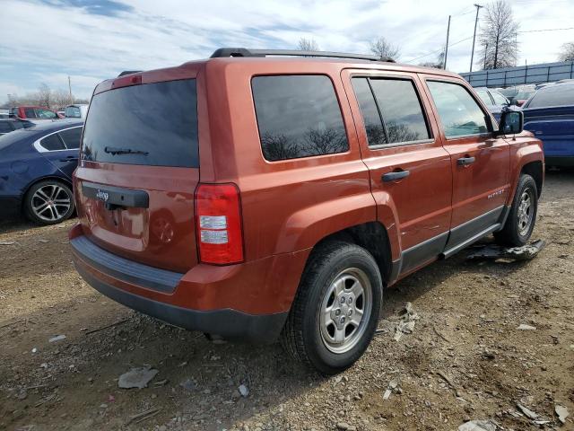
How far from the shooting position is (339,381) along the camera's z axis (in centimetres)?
266

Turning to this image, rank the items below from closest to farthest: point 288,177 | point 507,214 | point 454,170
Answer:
point 288,177, point 454,170, point 507,214

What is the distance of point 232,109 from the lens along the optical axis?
211 centimetres

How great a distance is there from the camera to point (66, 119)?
293 inches

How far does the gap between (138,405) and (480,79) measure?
167 ft

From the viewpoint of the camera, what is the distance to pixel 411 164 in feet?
9.80

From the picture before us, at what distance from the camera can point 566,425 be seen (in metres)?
2.25

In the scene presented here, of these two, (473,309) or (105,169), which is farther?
(473,309)

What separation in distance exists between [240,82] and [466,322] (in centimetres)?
246

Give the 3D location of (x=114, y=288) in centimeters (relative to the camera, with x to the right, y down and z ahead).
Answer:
(-101, 43, 250)

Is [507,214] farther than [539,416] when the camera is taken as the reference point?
Yes

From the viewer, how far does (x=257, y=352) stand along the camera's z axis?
298cm

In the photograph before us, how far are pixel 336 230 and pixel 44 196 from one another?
18.3 feet

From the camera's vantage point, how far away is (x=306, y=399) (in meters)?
2.51

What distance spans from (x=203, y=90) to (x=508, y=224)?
373 cm

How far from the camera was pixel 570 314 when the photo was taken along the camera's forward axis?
131 inches

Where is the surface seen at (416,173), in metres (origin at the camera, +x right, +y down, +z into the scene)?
(0.92, -0.30, 3.04)

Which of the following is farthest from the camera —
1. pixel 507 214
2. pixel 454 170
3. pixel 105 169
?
pixel 507 214

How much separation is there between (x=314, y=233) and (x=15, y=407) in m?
2.05

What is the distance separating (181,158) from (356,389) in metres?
1.70

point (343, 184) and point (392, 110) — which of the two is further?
point (392, 110)

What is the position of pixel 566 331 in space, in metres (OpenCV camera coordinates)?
(2.02, 0.84, 3.09)

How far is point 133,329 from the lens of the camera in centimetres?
337
